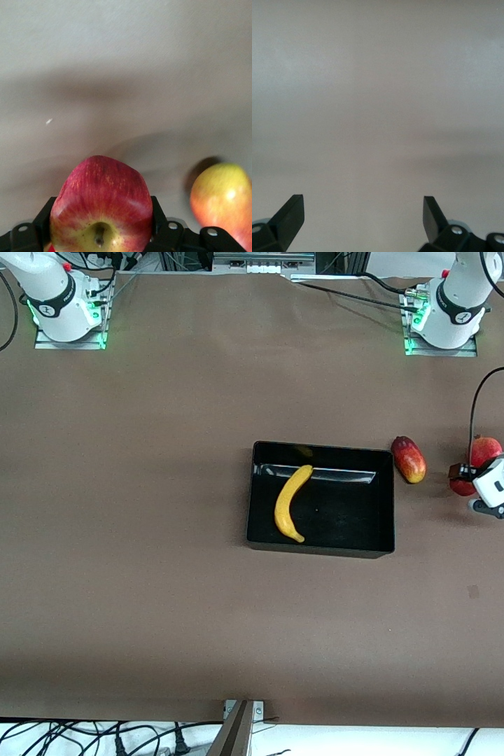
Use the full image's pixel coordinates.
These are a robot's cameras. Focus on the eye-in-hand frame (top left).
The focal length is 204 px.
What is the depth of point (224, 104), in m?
0.18
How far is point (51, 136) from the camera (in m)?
0.17
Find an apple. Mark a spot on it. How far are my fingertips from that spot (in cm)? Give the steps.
Where the fingertips would meet: at (103, 205), depth ≈ 16.4 cm
Apple: at (101, 202), depth ≈ 11.8 cm
Ahead = object depth - fingertip depth = 11.8 - 16.4 = -4.6 cm
Right of the fingertips ≈ 0.2 cm
Down from the fingertips ≈ -1.9 cm
Straight-line distance = sqrt(ahead^2 + right^2 + down^2) = sqrt((-4.6)^2 + 0.2^2 + (-1.9)^2) = 5.0 cm
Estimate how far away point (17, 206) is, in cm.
19.3
